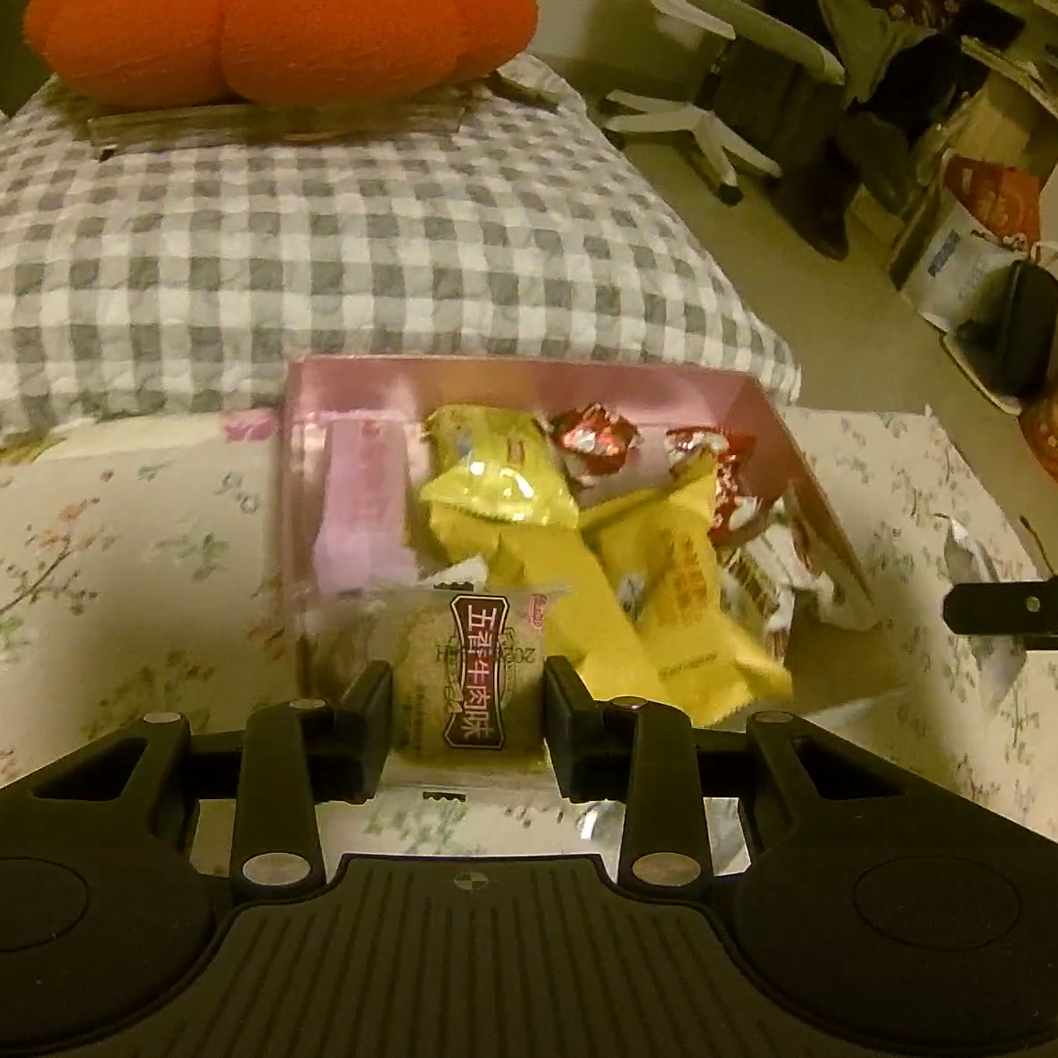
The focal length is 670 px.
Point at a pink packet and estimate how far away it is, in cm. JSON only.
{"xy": [360, 548], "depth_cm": 25.2}
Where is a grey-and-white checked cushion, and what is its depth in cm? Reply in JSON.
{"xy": [72, 286], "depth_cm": 26.1}
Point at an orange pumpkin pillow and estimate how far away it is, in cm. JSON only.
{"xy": [161, 17], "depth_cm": 25.5}
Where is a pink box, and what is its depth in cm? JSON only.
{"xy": [326, 387], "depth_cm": 30.1}
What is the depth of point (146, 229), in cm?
27.9
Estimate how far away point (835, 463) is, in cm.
39.2
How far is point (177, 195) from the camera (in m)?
0.300
